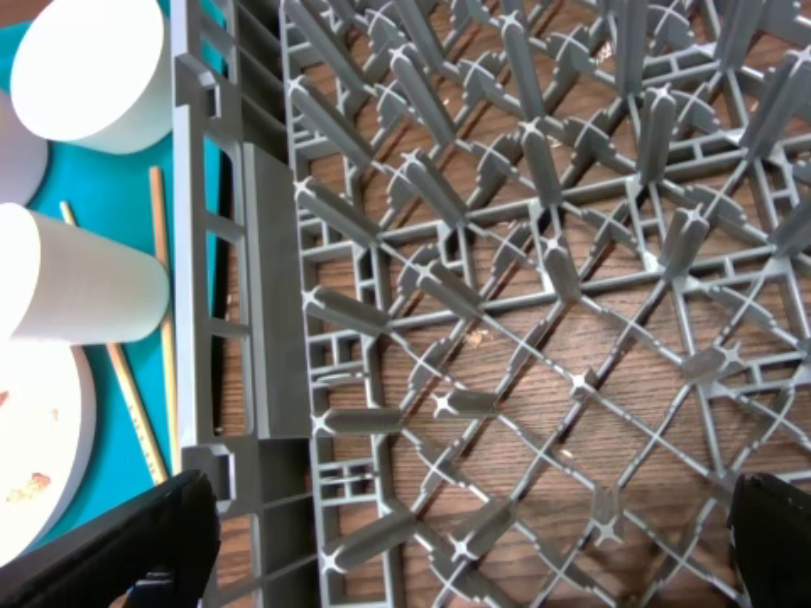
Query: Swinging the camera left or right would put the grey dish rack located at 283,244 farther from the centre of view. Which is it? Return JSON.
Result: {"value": "right"}
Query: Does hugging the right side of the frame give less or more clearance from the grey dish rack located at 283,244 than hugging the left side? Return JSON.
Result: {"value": "more"}
